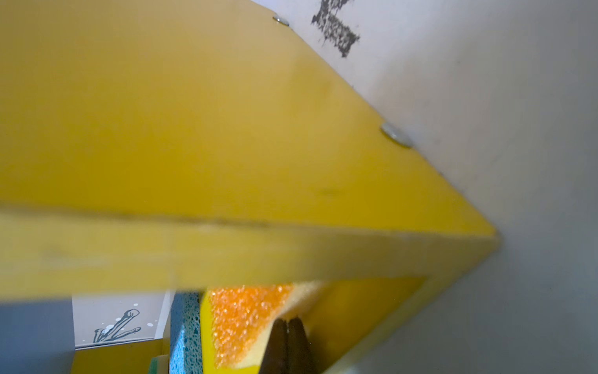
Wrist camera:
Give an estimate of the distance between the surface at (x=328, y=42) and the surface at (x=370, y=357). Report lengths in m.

0.124 meters

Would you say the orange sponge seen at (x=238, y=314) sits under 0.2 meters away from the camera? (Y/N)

Y

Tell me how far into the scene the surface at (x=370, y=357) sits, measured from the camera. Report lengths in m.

0.086 meters

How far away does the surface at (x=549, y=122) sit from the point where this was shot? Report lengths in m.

0.056 meters

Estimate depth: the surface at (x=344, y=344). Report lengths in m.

0.079 meters

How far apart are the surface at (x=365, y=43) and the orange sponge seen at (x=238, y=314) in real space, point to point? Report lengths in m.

0.112 meters

